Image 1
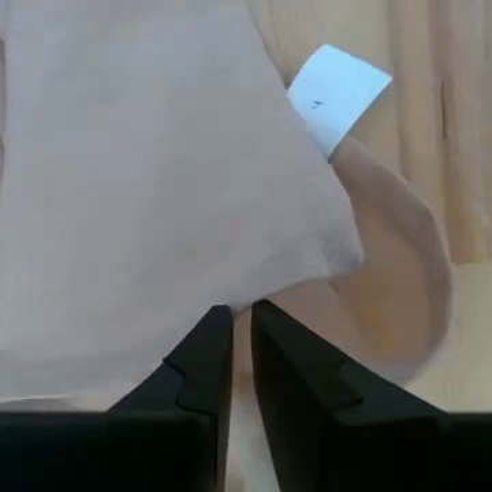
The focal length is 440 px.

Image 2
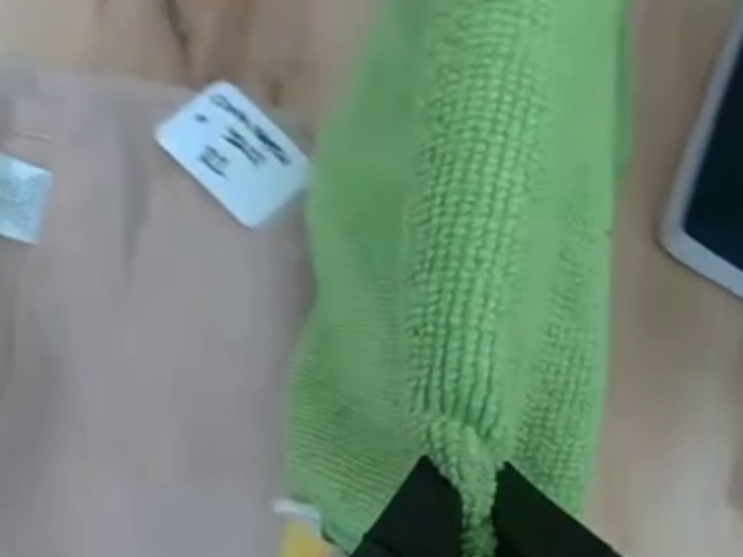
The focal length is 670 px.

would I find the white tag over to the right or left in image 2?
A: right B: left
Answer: B: left
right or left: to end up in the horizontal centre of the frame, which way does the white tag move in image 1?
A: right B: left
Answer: B: left
